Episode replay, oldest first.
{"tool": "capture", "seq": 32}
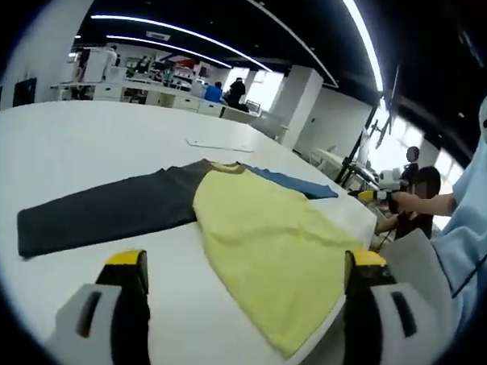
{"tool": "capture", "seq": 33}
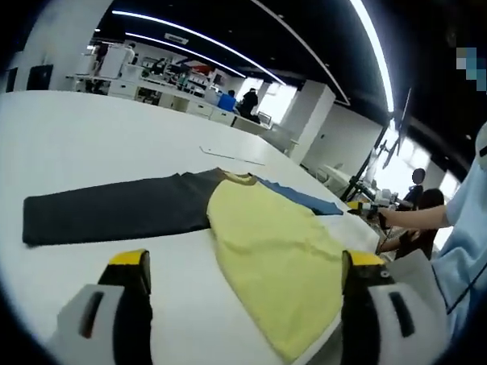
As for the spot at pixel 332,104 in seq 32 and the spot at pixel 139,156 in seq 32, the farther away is the spot at pixel 332,104 in seq 32.
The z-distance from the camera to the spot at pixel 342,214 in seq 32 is 0.5 m.
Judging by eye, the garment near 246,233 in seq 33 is 0.3 m from the camera.
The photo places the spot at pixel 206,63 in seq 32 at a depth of 5.4 m.
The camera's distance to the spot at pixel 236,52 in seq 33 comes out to 3.9 m.
